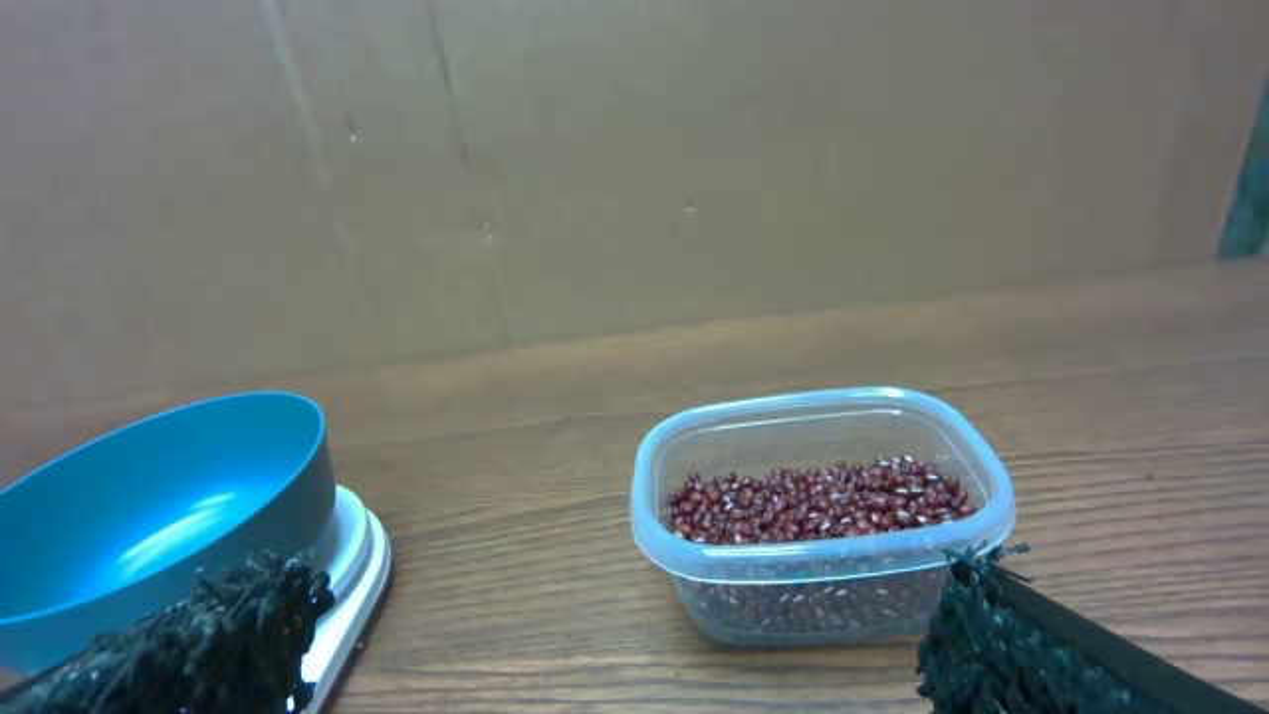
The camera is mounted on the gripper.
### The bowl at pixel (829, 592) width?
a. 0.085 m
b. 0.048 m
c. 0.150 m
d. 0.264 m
c

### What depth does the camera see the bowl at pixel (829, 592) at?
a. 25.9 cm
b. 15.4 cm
a

